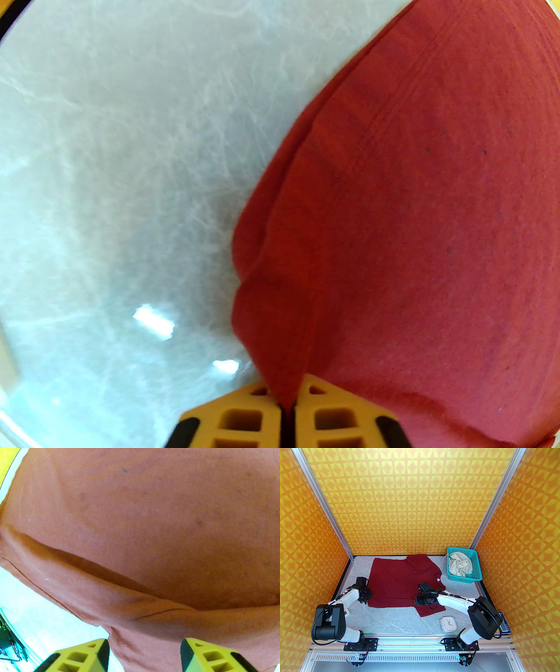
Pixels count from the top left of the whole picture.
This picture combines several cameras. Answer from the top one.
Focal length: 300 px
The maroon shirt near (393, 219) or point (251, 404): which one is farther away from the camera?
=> maroon shirt near (393, 219)
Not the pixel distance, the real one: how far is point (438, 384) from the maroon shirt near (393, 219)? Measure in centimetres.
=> 9.7
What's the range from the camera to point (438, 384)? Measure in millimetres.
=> 122
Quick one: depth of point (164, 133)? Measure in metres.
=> 0.094
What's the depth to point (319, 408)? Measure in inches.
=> 2.6
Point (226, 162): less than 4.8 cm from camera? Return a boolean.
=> False
